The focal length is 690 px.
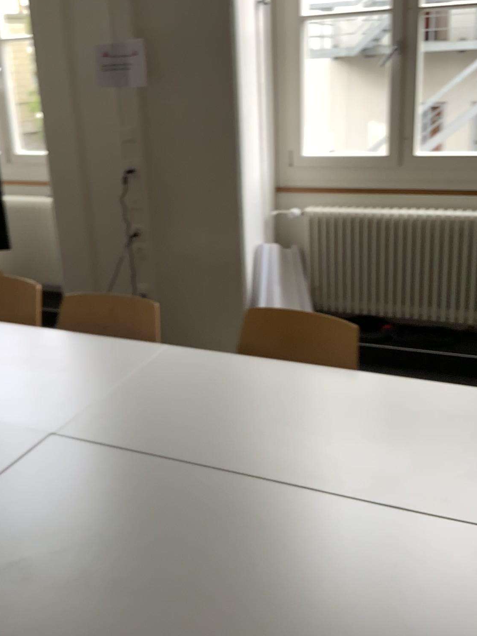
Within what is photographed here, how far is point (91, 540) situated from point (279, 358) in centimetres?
106

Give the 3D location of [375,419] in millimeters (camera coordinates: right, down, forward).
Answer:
(341, 252, 1743)

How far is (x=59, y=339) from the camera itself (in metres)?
2.35

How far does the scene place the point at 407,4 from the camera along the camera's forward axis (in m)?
3.38

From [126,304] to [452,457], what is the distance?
1.34 meters

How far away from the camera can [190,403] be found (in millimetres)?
1870

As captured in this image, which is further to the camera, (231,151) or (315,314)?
(231,151)

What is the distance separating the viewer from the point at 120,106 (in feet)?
11.6

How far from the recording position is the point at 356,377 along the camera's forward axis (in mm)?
1966

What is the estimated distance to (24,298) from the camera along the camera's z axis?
269cm

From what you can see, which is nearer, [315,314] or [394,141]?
[315,314]

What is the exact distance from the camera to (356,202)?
382 centimetres

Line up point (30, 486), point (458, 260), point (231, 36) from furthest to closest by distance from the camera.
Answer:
point (458, 260)
point (231, 36)
point (30, 486)

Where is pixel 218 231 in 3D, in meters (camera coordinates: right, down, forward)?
(-0.10, -0.46, 3.62)

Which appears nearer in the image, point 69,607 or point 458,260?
point 69,607

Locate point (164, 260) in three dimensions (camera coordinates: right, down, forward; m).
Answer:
(-0.41, -0.32, 3.79)

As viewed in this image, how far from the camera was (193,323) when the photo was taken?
3.81 metres

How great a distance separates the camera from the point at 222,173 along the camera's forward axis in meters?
3.51

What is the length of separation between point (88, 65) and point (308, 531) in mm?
2932

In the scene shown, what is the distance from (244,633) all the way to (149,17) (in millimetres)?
3030

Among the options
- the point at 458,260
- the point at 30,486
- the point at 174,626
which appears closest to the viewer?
the point at 174,626

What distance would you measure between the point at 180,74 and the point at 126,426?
2199 mm

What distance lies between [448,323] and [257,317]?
5.95 feet
